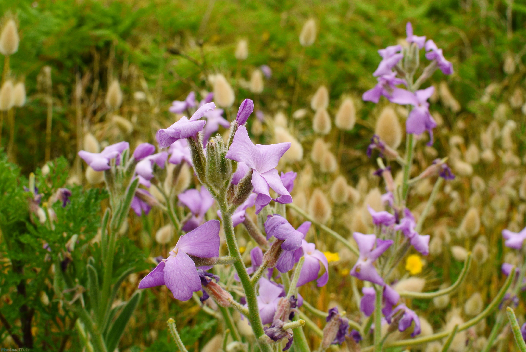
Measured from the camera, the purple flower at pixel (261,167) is 14 centimetres away.
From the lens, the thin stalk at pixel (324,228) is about 22 centimetres away.
